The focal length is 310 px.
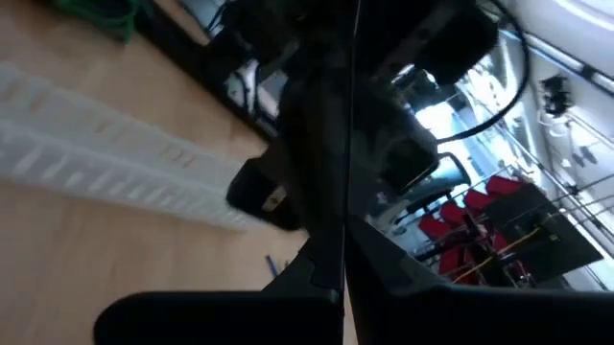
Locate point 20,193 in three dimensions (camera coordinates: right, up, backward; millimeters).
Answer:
(-186, -13, -195)

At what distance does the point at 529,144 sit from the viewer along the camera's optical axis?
3.253 m

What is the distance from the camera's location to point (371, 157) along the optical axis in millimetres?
162

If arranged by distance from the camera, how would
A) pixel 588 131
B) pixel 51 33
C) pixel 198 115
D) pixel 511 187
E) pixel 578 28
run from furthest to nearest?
pixel 588 131, pixel 578 28, pixel 511 187, pixel 198 115, pixel 51 33

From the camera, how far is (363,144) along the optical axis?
16.3cm

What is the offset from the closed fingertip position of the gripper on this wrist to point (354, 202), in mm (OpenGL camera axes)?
(9, 5, -32)

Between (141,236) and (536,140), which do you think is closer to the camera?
(141,236)

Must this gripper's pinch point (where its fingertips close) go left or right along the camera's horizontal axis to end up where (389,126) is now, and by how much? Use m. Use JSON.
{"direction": "right", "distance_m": 0.033}

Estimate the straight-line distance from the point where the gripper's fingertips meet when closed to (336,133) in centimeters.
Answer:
5.7

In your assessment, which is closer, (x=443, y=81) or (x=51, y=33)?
(x=443, y=81)

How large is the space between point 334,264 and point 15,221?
0.220 meters

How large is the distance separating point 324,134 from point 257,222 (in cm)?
27.7

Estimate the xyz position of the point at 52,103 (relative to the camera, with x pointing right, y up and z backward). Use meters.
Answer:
(-0.175, 0.047, -0.206)

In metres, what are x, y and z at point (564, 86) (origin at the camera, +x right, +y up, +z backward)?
(2.264, 0.775, -2.714)

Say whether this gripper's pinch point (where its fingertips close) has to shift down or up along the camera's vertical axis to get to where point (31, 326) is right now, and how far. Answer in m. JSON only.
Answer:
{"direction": "down", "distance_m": 0.065}

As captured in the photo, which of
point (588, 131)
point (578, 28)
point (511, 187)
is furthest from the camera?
point (588, 131)

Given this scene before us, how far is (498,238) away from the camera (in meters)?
1.861

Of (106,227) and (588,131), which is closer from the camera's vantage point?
(106,227)

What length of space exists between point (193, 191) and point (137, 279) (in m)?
0.080

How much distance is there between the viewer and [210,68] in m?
0.440

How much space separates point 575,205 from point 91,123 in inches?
157.23

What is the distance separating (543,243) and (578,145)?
1886 mm

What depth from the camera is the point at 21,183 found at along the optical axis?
0.196 m

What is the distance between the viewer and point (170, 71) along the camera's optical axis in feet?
1.312

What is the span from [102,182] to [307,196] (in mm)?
161

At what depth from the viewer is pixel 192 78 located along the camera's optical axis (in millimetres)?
435

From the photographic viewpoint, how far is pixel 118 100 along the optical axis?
0.302m
